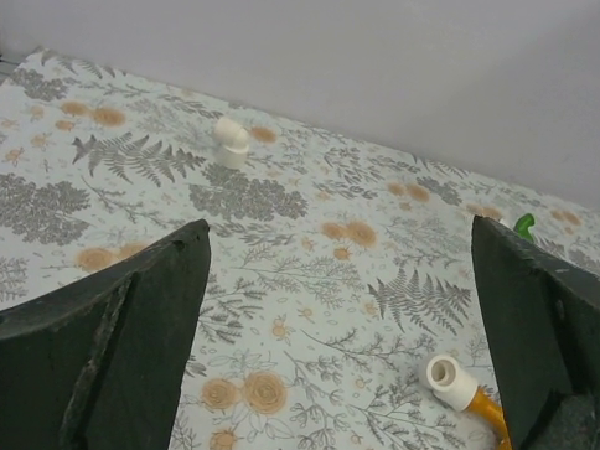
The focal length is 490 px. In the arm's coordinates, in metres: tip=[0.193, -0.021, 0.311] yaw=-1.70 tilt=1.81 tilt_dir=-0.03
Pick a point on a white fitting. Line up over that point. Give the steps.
White fitting: pixel (443, 376)
Spot straight below the gripper: below the image
Gap right in the image ~ 0.215 m
Gap up in the image ~ 0.162 m
Image right, in the arm's axes = (cos(yaw), sin(yaw)) = (cos(-1.70), sin(-1.70)) = (-0.129, -0.992)
Image up, in the arm's axes = (-sin(yaw), cos(yaw)) = (0.992, -0.129)
Move = gap right * image right + gap up * image up = 0.215 * (-0.129, -0.992) + 0.162 * (0.992, -0.129) = (0.133, -0.234) m
Goal = tip + move = (0.193, -0.021) + (0.133, -0.234) = (0.326, -0.255) m
Length of the move = sqrt(0.133**2 + (-0.234)**2) = 0.269 m
Lined up before the move (within 0.02 m)? 0.269 >= 0.02, so no
